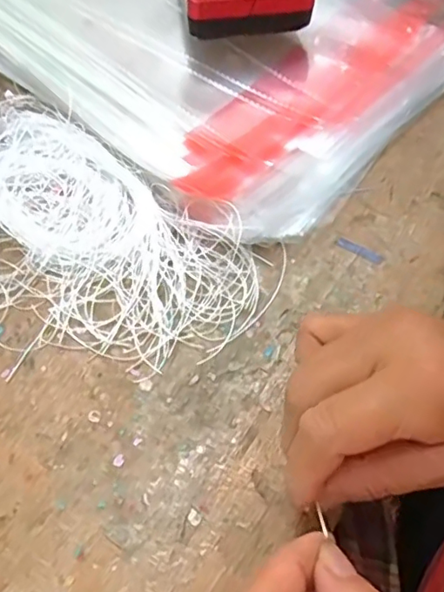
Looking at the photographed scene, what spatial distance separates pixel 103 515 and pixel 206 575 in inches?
2.19

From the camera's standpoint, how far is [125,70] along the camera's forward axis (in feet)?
1.306

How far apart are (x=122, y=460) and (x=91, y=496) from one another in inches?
0.86

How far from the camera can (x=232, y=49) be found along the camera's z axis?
0.414 meters

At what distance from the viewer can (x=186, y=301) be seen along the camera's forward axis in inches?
12.79

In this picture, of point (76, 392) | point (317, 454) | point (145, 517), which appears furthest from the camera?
point (76, 392)

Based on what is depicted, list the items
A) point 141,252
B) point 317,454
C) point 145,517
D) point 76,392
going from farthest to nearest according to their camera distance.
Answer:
point 141,252 > point 76,392 > point 145,517 > point 317,454

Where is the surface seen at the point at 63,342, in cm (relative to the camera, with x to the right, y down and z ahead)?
(-8.8, 2.6, 31.3)

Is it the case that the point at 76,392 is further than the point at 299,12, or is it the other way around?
the point at 299,12

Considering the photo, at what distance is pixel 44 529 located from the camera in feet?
0.879

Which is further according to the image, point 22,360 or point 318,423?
point 22,360

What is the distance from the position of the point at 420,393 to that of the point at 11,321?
0.739ft

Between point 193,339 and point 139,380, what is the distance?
0.122 feet

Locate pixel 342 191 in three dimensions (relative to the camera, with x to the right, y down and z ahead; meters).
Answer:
(0.078, -0.068, 0.365)

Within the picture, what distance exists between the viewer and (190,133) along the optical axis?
14.45 inches

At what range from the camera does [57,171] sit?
0.365 metres

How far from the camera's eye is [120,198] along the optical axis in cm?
35.4

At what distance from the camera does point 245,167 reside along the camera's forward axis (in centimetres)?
35.0

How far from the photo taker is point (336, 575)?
7.90 inches

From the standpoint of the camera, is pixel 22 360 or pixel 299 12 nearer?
pixel 22 360

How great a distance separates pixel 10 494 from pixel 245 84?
297 millimetres

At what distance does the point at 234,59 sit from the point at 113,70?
8.8 centimetres

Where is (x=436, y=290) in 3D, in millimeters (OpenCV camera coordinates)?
(125, -3, 330)
